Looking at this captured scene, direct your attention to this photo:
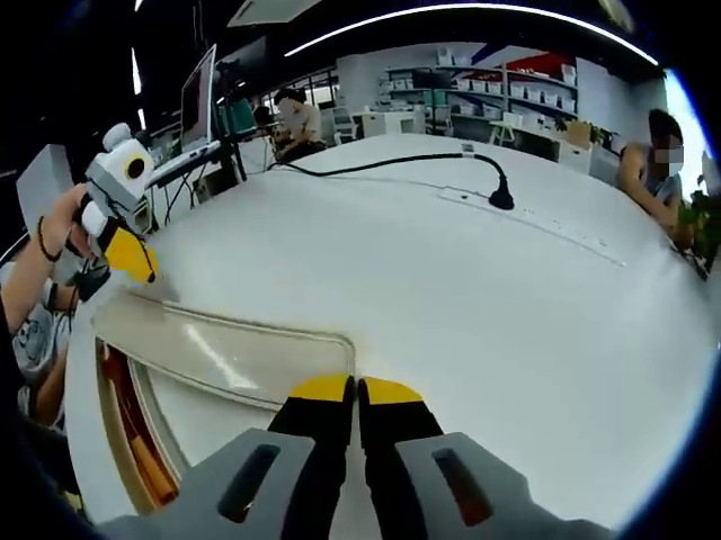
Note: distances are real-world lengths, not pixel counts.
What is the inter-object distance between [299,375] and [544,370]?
0.497 ft

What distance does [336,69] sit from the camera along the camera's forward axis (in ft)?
13.62

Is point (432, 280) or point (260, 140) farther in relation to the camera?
point (260, 140)

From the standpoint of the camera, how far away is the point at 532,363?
0.11 m

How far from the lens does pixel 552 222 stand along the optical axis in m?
0.24

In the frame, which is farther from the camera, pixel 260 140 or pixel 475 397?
pixel 260 140

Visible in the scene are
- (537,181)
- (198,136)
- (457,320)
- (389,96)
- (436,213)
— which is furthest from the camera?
(389,96)

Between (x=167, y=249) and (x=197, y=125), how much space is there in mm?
342

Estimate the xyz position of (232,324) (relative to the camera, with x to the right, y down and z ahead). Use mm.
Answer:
(-82, 36, 138)

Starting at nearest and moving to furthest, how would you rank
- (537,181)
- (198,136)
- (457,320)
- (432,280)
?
(457,320) → (432,280) → (537,181) → (198,136)

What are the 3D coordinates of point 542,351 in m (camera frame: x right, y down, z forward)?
(0.122, 0.054, 0.116)

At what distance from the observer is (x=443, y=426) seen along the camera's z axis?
0.317 feet

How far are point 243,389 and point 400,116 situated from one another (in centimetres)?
363.9

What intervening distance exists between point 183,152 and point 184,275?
2.016 ft

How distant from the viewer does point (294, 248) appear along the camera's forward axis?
0.790 feet

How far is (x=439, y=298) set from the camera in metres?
0.17

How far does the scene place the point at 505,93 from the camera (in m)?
2.81

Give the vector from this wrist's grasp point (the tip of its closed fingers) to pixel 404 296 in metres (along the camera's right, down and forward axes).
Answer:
(0.023, -0.036, 0.045)

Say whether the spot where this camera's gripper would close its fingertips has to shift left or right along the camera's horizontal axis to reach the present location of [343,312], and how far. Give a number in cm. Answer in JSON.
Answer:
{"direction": "left", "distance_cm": 2.2}

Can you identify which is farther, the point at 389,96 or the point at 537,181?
the point at 389,96

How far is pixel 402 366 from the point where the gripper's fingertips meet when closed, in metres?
0.01

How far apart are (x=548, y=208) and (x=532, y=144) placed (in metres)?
3.23

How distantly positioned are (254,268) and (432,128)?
13.881ft

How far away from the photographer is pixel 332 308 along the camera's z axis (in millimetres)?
171

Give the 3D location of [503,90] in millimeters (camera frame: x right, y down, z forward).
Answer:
(2664, -3305, 2799)

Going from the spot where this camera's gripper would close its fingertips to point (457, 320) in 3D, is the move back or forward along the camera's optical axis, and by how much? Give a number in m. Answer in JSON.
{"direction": "forward", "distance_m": 0.022}

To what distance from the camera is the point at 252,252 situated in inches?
9.62
